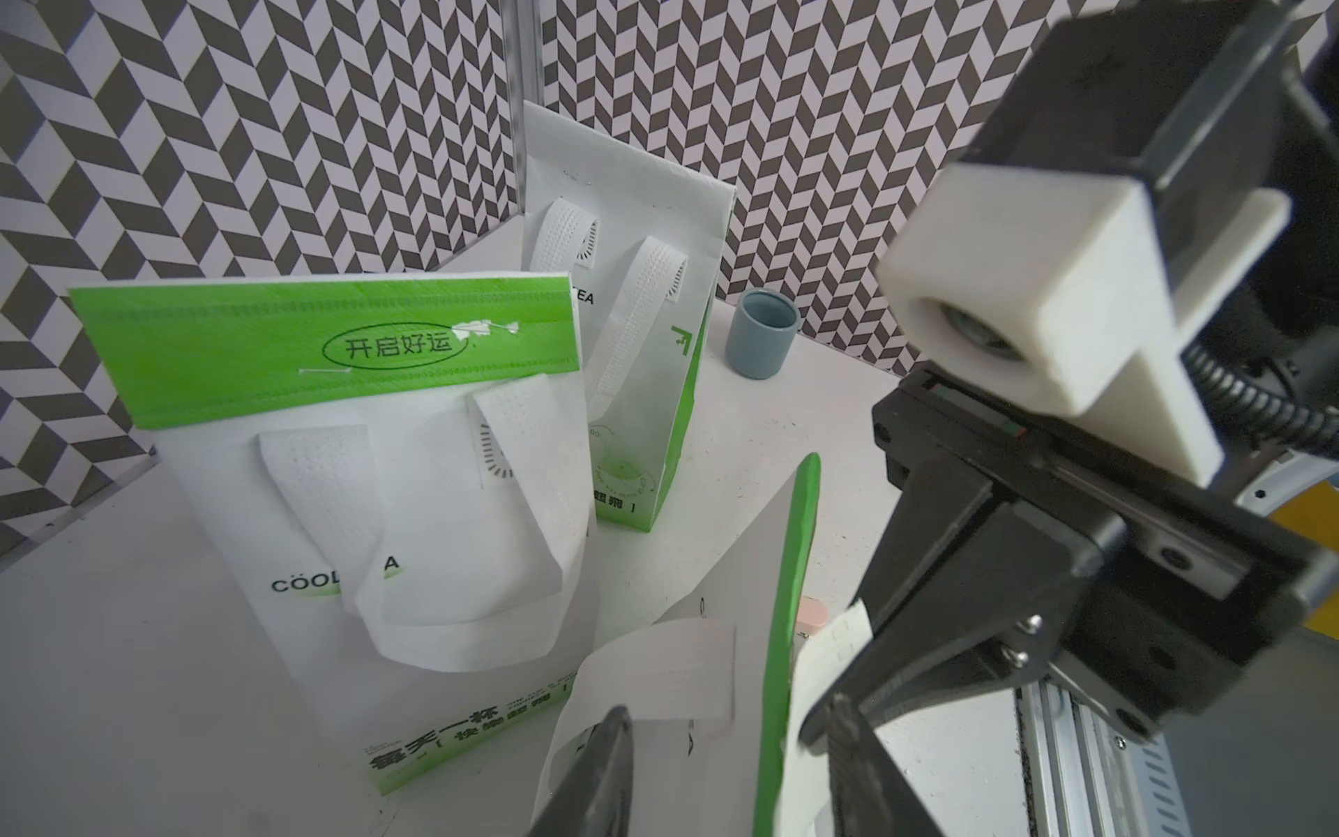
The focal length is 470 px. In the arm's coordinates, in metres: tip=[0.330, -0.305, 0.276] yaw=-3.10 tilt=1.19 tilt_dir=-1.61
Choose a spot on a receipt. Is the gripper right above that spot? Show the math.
Receipt: pixel (823, 662)
Spot straight below the gripper: (629, 829)
Offset right in the picture ≈ 0.026 m
Offset up in the picture ≈ 0.012 m
Picture right, in the arm's axes = (cos(yaw), sin(yaw)) = (cos(-3.10), sin(-3.10)) = (-0.999, -0.042)
Picture up, in the arm's axes = (-sin(yaw), cos(yaw)) = (0.042, -0.999)
Move = offset right × picture right + offset up × picture up = 0.026 × (-0.999, -0.042) + 0.012 × (0.042, -0.999) = (-0.025, -0.013) m
Goal = tip + move = (0.330, -0.305) + (-0.025, -0.013) = (0.305, -0.318) m
Distance to move = √((-0.025)² + (-0.013)²) = 0.028 m
Lined up (within 0.02 m)? 0.028 ≥ 0.02, so no
